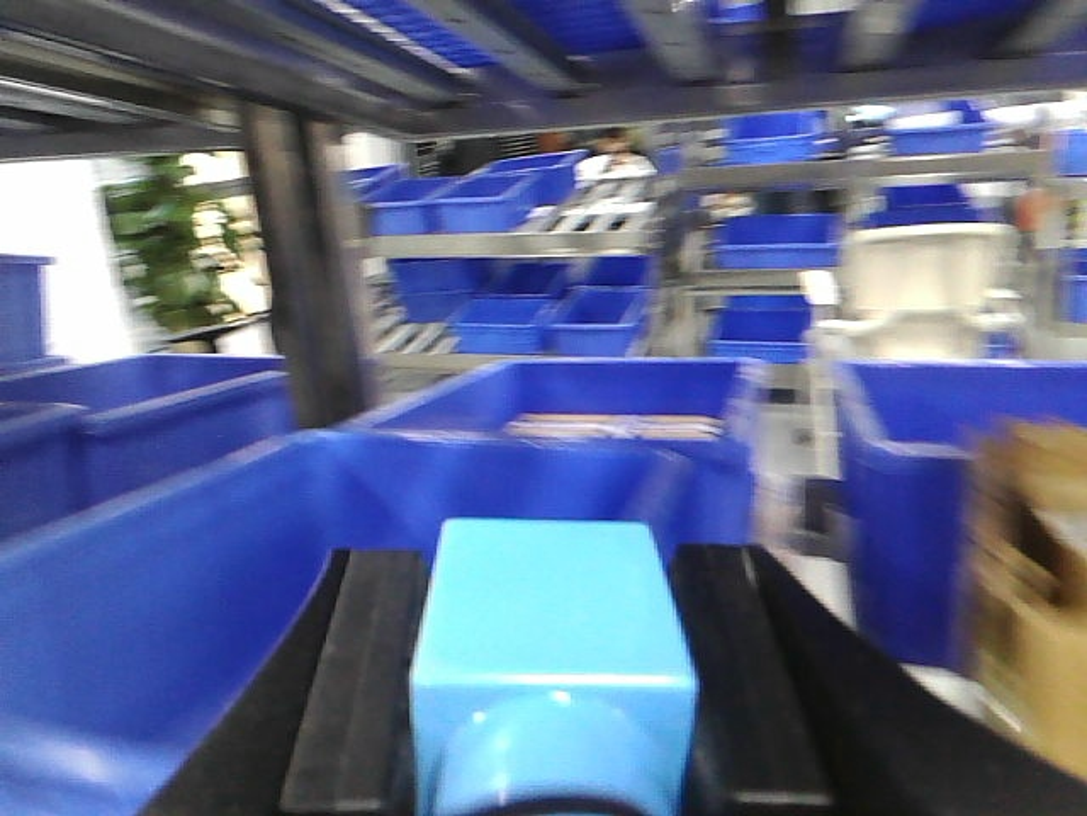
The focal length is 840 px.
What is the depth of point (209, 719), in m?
0.57
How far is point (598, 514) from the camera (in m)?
0.65
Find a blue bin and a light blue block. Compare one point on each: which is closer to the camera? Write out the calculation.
Blue bin: pixel (170, 578), depth ≈ 53.6 cm
Light blue block: pixel (552, 629), depth ≈ 9.3 cm
Comparison: 9.3 < 53.6
Answer: light blue block
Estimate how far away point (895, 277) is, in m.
2.28
